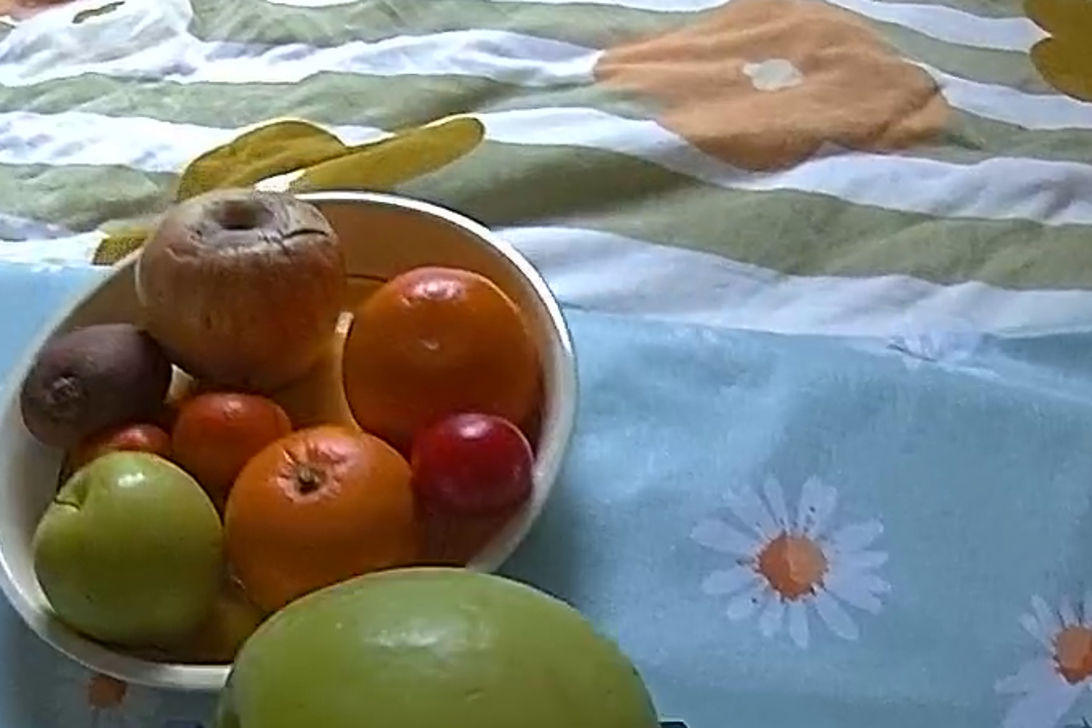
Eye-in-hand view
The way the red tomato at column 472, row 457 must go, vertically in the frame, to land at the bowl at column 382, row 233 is up.
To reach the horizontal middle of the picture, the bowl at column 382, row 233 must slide right.
